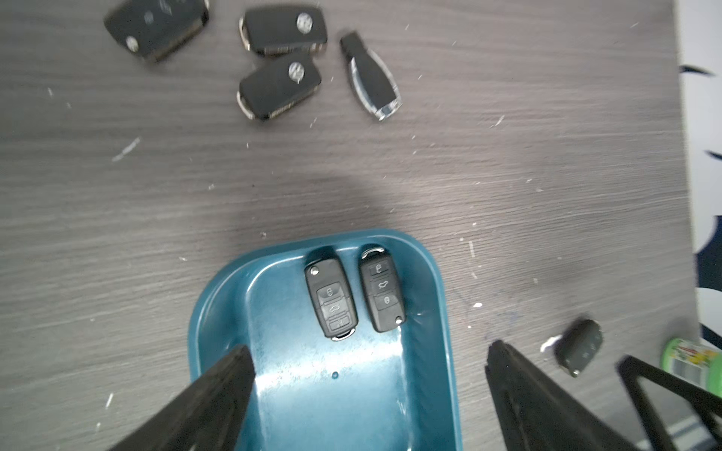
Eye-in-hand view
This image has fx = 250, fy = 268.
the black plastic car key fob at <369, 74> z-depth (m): 0.232
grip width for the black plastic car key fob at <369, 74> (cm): 3.7
